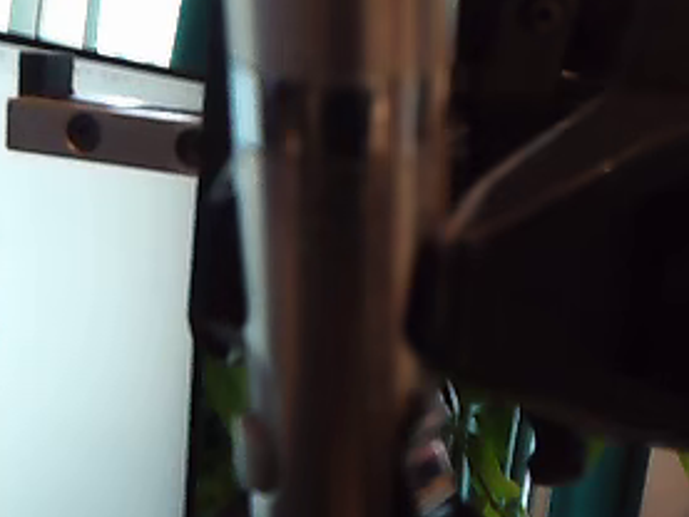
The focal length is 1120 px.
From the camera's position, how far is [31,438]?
1.715 ft

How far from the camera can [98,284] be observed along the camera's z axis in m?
0.55

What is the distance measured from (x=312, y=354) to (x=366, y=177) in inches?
0.59

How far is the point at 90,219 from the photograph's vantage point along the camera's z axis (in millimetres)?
540

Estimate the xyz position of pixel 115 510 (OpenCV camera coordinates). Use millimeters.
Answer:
(-118, 130, 575)

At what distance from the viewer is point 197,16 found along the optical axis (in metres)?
0.75

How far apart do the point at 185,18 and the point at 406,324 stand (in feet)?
2.24

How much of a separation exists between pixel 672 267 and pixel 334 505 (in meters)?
0.07

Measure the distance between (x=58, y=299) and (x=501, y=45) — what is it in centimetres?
39.3

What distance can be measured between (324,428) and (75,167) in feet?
1.51

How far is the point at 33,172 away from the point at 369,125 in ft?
1.48

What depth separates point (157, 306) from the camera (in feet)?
1.92

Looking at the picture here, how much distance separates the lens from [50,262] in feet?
1.71

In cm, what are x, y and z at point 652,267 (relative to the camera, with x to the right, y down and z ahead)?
(4.0, 0.1, 14.7)

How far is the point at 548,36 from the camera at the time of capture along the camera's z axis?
0.17 m

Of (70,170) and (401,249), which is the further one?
(70,170)

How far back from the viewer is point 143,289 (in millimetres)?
576

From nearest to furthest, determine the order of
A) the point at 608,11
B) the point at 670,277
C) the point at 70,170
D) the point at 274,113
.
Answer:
the point at 274,113, the point at 670,277, the point at 608,11, the point at 70,170

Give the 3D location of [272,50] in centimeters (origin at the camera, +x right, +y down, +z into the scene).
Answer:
(-0.5, -1.5, 7.8)

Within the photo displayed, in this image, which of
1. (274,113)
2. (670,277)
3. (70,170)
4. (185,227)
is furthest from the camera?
(185,227)

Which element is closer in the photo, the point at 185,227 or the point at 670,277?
the point at 670,277

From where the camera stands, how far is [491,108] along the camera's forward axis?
16.5 cm

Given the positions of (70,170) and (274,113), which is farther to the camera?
(70,170)
